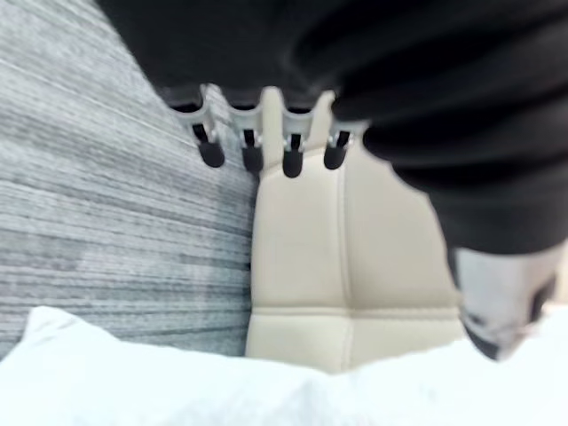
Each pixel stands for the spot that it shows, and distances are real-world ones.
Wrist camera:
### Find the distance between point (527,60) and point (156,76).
Around 8.9cm.

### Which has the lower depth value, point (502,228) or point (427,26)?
Point (427,26).

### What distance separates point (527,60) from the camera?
Around 5.3cm.

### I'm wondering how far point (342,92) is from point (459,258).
Around 7.8cm.

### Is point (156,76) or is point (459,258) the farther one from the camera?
Point (459,258).

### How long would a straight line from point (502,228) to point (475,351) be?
Around 10.1cm.

